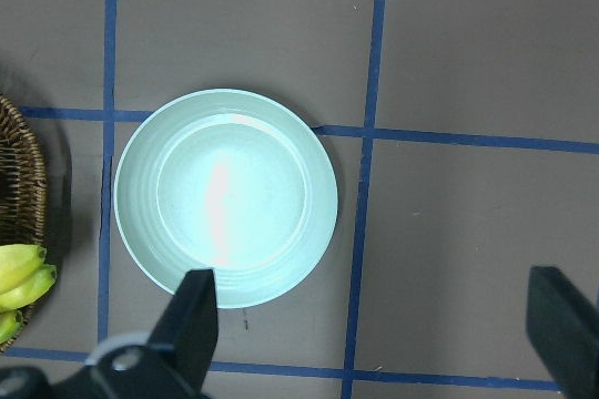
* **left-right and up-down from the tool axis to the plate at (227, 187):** Left by 11.7 cm and down by 5.9 cm.
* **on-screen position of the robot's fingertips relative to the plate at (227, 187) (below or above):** Below.
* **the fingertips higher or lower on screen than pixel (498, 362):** Higher.
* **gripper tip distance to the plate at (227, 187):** 33.9 cm.
